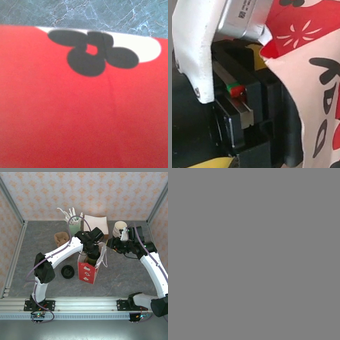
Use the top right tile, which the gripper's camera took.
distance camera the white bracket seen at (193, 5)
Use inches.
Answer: about 6.1 inches
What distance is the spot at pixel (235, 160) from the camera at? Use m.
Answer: about 0.092 meters
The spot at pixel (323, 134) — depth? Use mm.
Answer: about 139 millimeters
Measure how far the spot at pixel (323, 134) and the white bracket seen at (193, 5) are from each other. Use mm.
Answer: about 90 millimeters
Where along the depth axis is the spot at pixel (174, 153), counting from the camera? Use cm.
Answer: about 15.5 centimeters
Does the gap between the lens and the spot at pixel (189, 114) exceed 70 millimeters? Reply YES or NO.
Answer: YES
